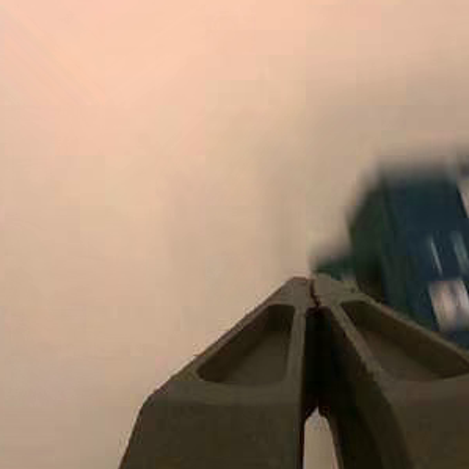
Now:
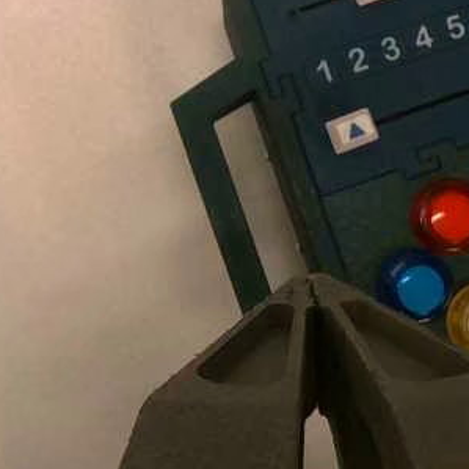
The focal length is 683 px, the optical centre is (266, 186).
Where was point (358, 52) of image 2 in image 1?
[463, 252]
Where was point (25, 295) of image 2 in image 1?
[141, 408]
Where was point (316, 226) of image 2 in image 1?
hidden
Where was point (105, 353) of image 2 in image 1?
out of view
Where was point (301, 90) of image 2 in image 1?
[417, 271]
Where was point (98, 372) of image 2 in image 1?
out of view
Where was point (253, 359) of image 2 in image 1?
on the gripper
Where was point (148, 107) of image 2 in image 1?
[274, 271]
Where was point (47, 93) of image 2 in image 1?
[198, 245]
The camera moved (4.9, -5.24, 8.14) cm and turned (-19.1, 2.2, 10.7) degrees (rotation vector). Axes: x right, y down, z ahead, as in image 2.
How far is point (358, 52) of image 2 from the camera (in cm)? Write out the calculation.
In image 1: (463, 252)
Lens distortion: small
With the camera's turn undone = (463, 252) rotated by (19.1, -2.2, -10.7) degrees = (428, -14)
Parallax in x = 428 - 358 = 70 px
Pixels from centre = 428 - 266 = 162 px
Depth = (focal length * move right - pixels from centre * move ahead) / parallax = (683 * 4.9 - 162 * 8.14) / 70 = (3346.7 - 1318.68) / 70 = 2028.02 / 70 = 29.0 cm
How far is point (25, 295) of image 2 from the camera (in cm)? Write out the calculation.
In image 1: (141, 408)
Lens distortion: small
With the camera's turn undone = (141, 408) rotated by (19.1, -2.2, -10.7) degrees = (142, 195)
Parallax in x = 142 - 25 = 117 px
Pixels from centre = 142 - 266 = -124 px
Depth = (focal length * move right - pixels from centre * move ahead) / parallax = (683 * 4.9 - (-124) * 8.14) / 117 = (3346.7 - (-1009.36)) / 117 = 4356.06 / 117 = 37.2 cm
